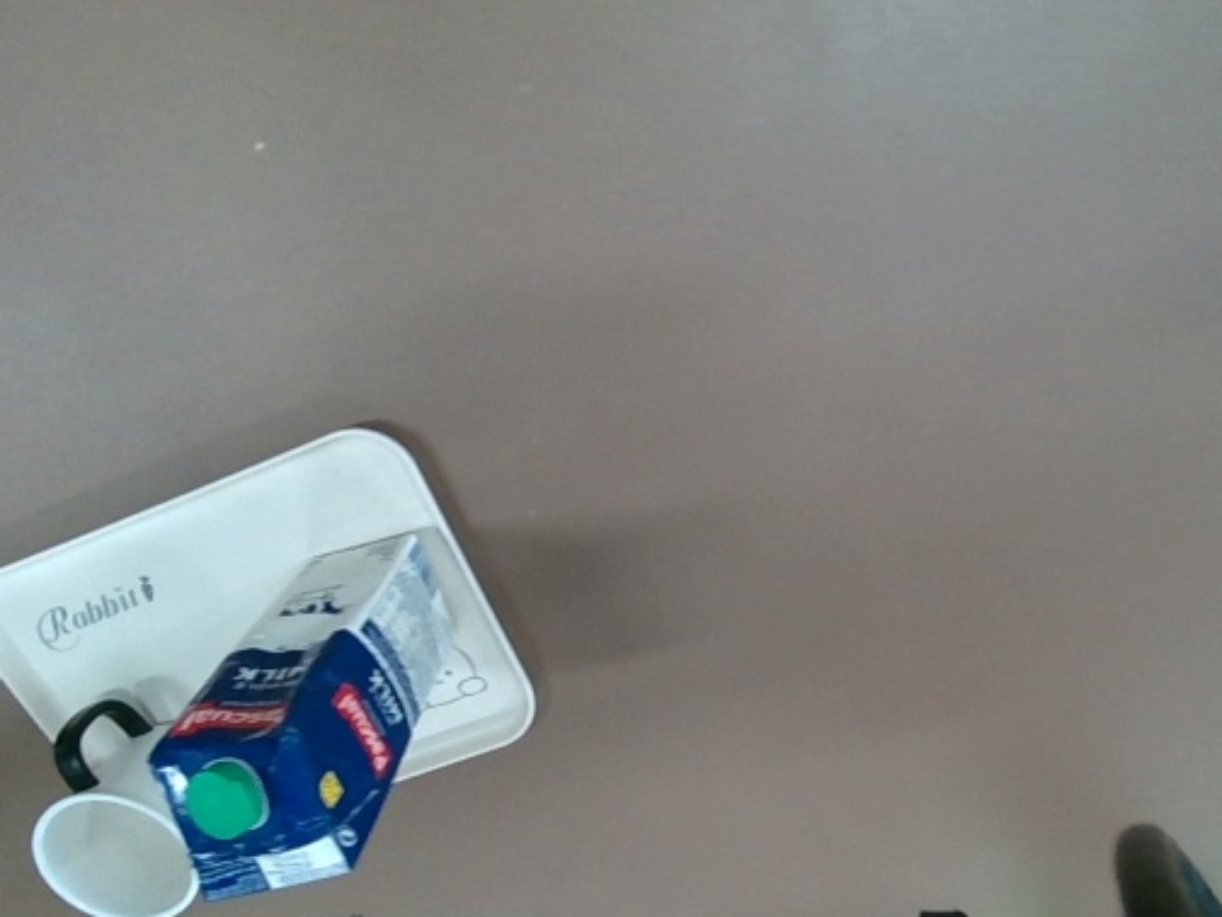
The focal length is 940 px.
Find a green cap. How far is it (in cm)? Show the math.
Location: (226, 799)
Opposite edges: (208, 764), (242, 834)
Size in pixels = sqrt((242 - 208)^2 + (834 - 764)^2) = 78 px
Physical size: about 3.2 cm
Distance = focal length * physical size / size in pixels = 940 * 3.2 / 78 = 38.6 cm
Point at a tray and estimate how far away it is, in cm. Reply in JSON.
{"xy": [129, 607], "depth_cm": 57.2}
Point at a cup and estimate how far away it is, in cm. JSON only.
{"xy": [107, 847], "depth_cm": 57.9}
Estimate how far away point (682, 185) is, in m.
0.480
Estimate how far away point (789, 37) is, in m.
0.452
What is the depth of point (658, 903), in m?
0.675
